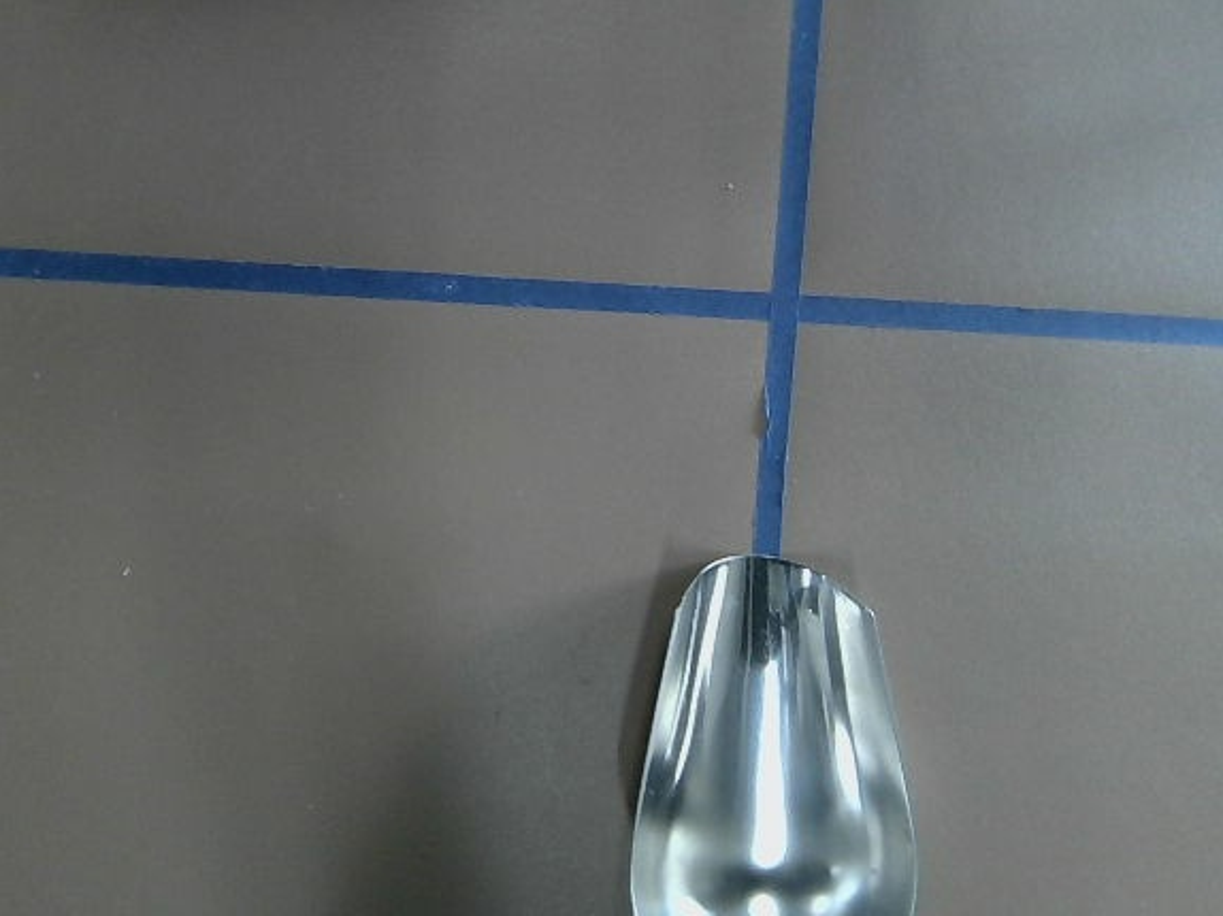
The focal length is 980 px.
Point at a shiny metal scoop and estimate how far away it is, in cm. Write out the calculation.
Position in the image: (774, 799)
Edge pixels: (650, 735), (895, 735)
Span in pixels = 895 - 650 = 245 px
Actual span: about 8.7 cm
Depth = focal length * actual span / span in pixels = 980 * 8.7 / 245 = 34.8 cm
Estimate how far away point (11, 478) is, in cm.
33.9
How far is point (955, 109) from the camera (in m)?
0.35
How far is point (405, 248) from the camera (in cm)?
34.2
